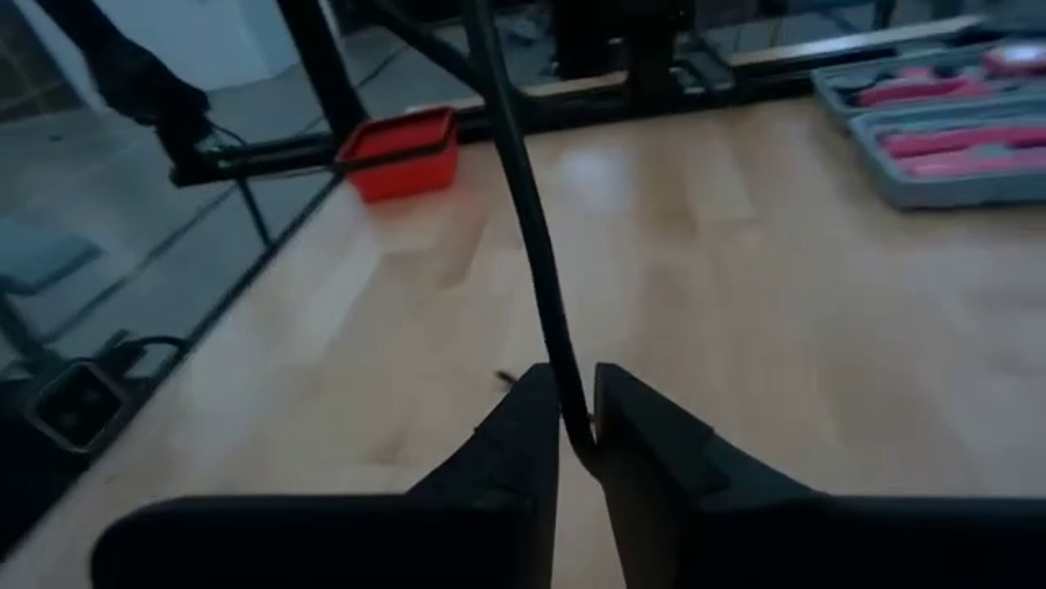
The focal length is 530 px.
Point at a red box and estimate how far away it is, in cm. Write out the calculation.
Pixel: (397, 156)
Endpoints: (342, 168), (456, 145)
Span in pixels = √((456 - 342)² + (168 - 145)²) = 116 px
Physical span ≈ 11.2 cm
Depth = focal length · physical span / span in pixels = 530 · 11.2 / 116 = 51.2 cm
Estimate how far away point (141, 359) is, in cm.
36.5
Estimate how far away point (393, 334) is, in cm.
36.0
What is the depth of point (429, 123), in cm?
58.1
